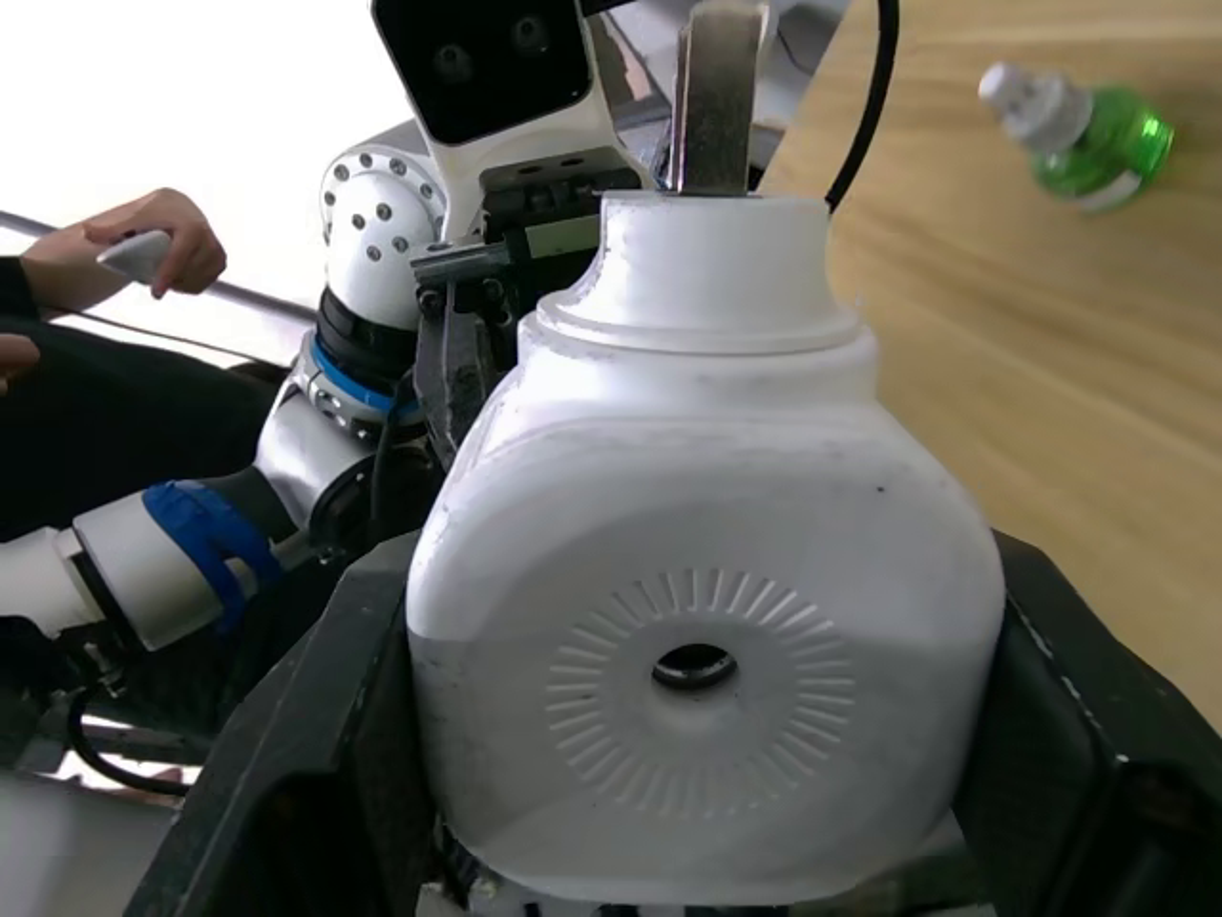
If the camera rolled a half turn around its lens axis, which side of the image would the white cap seen at column 1045, row 109 be on, left or right?
Left

In a per-half count of items, which half's total, left or right, does the bottle seen at column 1096, row 142 add to?
Right

